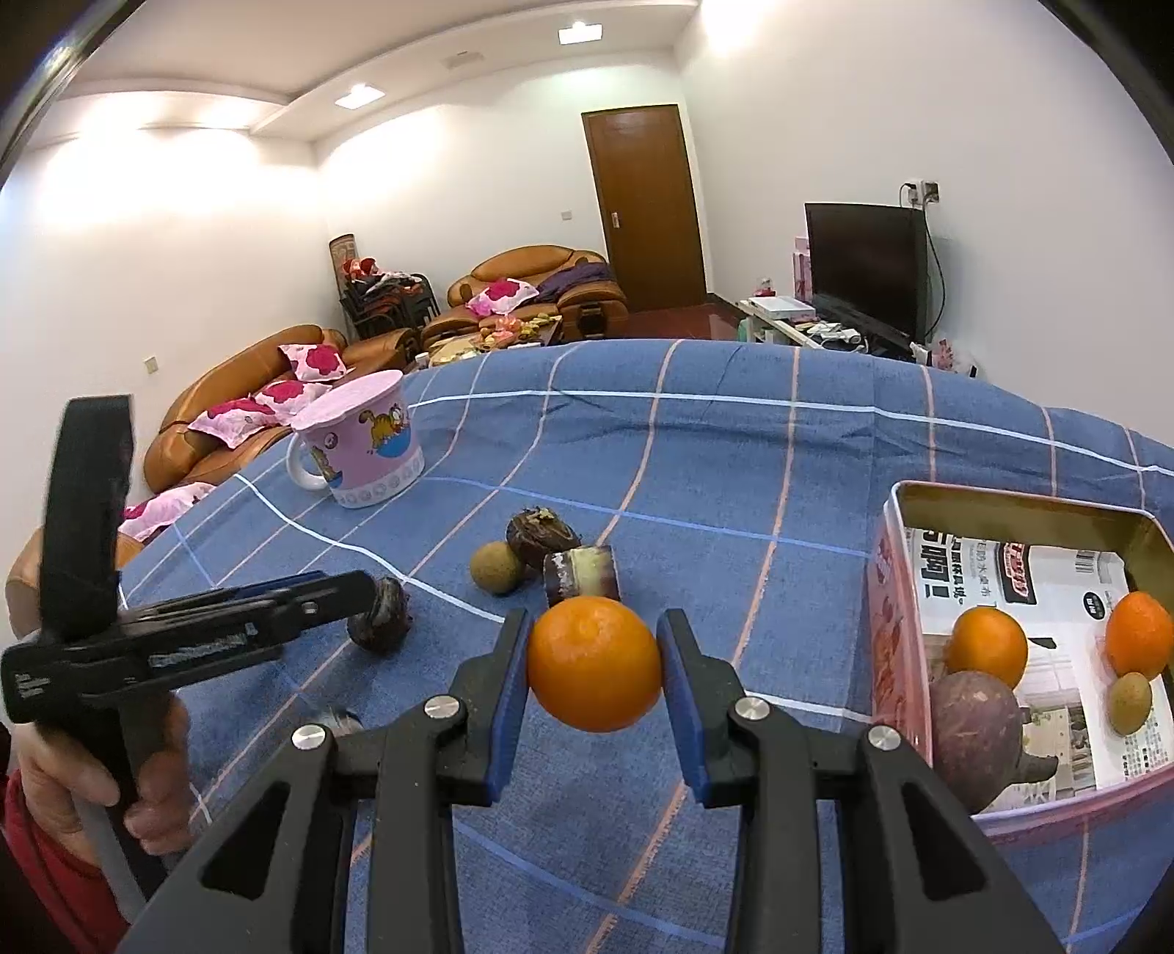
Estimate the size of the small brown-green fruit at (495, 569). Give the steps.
Physical size ≈ 2.7 cm
Endpoints: (478, 548), (513, 589)
Size in pixels = √((513 - 478)² + (589 - 548)²) = 54 px
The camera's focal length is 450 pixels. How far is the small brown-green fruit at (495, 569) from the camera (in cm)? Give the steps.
Depth = focal length × physical size / size in pixels = 450 × 2.7 / 54 = 22.5 cm
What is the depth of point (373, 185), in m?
3.160
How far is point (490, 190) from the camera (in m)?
3.327
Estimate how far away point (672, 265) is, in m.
3.826
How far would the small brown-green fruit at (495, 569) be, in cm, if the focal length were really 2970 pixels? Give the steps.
Depth = focal length × physical size / size in pixels = 2970 × 2.7 / 54 = 148.5 cm
